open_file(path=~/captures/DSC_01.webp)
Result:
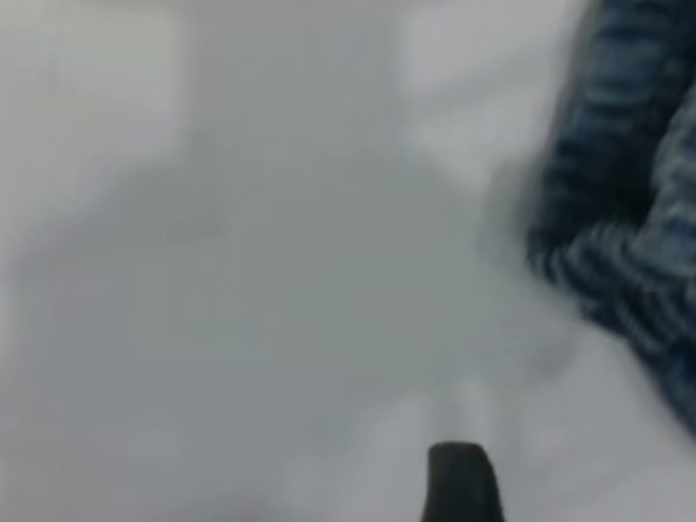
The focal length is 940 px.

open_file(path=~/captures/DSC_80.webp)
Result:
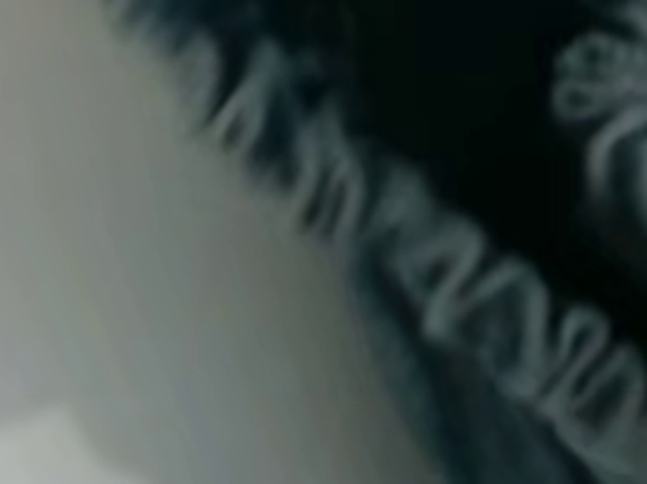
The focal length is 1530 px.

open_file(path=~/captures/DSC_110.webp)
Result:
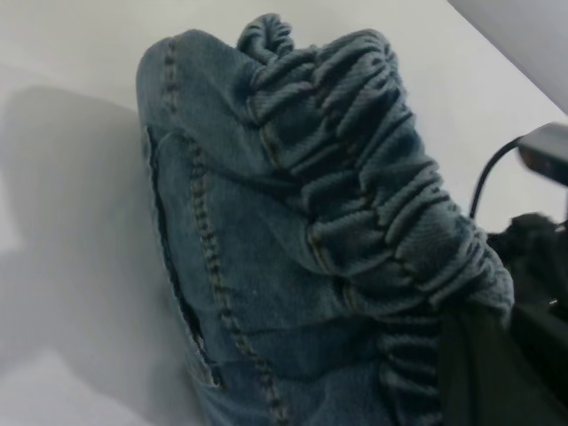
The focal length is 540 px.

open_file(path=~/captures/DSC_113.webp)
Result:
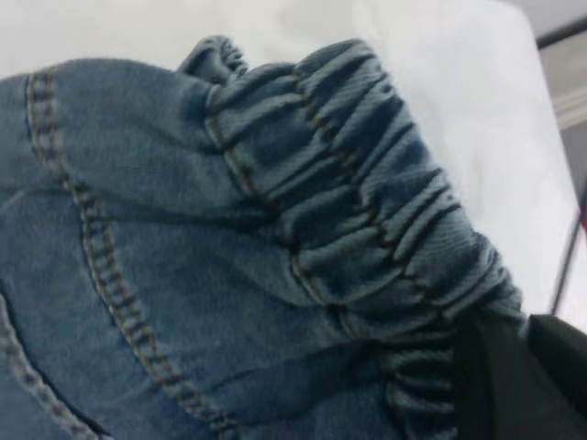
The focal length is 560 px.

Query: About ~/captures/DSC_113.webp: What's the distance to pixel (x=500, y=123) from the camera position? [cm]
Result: Roughly 61.5 centimetres from the viewpoint.
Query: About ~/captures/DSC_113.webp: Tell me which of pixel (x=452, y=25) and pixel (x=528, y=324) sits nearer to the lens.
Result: Pixel (x=528, y=324) is closer to the camera.
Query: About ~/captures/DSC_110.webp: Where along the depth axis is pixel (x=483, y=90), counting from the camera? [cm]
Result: Roughly 56.3 centimetres.
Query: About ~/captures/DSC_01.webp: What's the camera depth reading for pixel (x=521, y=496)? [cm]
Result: Its depth is about 24.8 centimetres.
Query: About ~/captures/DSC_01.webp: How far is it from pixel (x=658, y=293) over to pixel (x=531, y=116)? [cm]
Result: I get 5.0 centimetres.
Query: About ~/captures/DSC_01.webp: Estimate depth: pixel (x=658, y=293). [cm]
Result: That's 21.6 centimetres.
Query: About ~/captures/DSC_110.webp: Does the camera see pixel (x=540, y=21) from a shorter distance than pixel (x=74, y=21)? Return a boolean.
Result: False
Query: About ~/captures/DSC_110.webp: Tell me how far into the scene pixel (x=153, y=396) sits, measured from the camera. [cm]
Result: Estimated at 32.0 centimetres.
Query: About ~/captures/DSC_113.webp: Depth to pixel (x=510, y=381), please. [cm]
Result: Somewhere near 9.6 centimetres.
